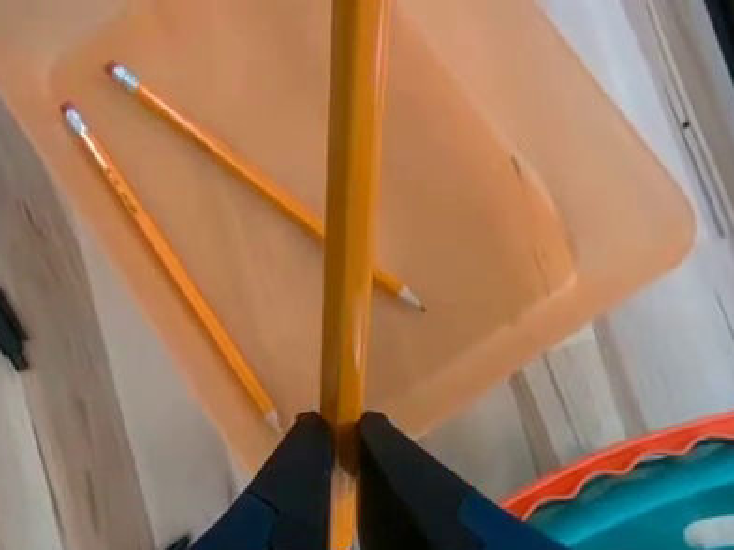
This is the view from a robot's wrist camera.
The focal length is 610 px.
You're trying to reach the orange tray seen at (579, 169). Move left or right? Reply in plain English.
In this image, the orange tray seen at (579, 169) sits on the gripper's right.
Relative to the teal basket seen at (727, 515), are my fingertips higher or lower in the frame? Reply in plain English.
The fingertips are higher in the frame.
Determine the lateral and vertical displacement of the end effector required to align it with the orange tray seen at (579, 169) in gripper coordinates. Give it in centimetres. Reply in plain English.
Aligning the claw with the orange tray seen at (579, 169) in the gripper frame takes 12.0 centimetres to the right and 3.1 centimetres up.
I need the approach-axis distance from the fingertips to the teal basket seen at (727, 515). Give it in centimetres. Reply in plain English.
Projected onto the approach axis, the distance from the fingertips to the teal basket seen at (727, 515) comes to 12.5 centimetres.
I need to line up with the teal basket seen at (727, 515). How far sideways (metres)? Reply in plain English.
The lateral move that lines the hand up with the teal basket seen at (727, 515) is 0.182 metres to the right.
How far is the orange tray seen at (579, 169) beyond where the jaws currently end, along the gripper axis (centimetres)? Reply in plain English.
Depth-wise, along the approach, the orange tray seen at (579, 169) lies in front of the fingers by 18.7 centimetres.
